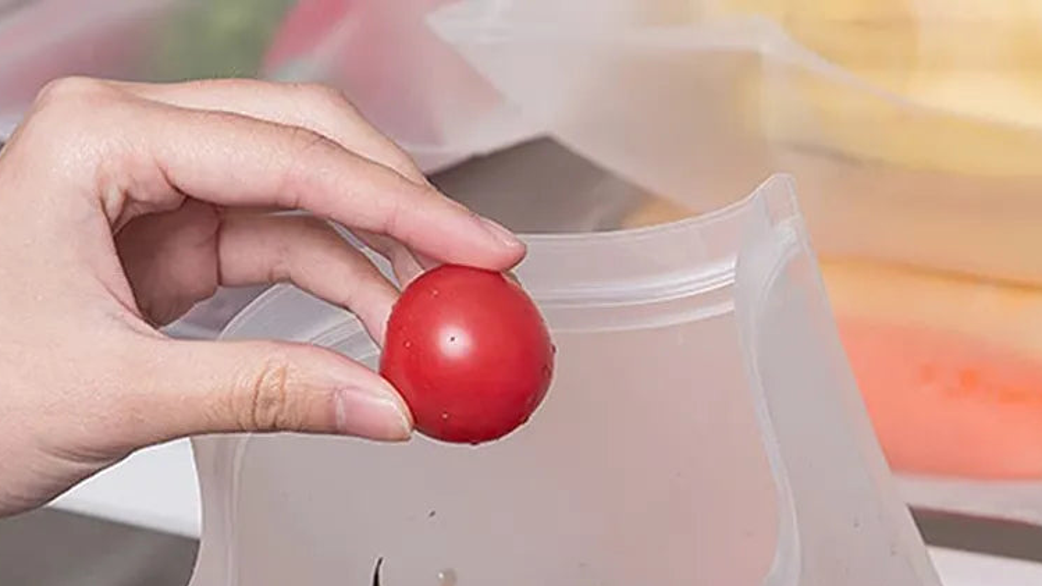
[INFO] distance camera to the red cherry tomato at pixel x=468, y=354: 498mm
[INFO] estimated depth of point x=292, y=505: 563mm
[INFO] point x=347, y=68 camera range: 652mm
[INFO] distance from camera to point x=288, y=270: 567mm
[INFO] viewer distance to point x=845, y=277: 599mm
